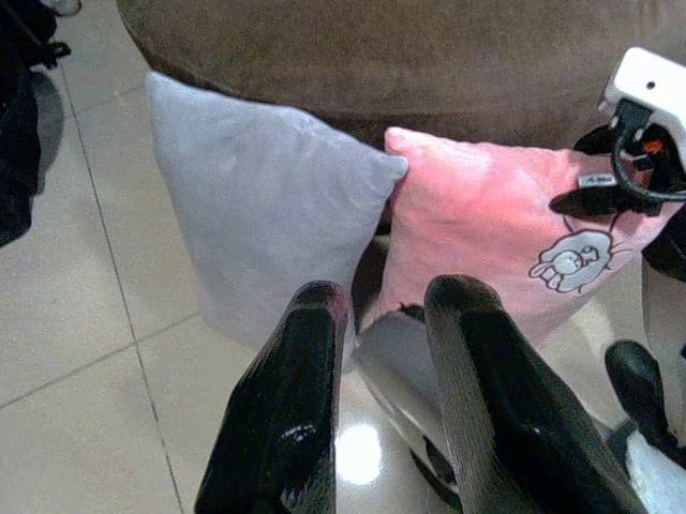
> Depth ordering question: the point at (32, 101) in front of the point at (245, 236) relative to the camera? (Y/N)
N
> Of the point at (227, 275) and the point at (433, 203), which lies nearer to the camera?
The point at (433, 203)
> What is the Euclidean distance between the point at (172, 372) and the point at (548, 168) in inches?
Approx. 24.2 inches
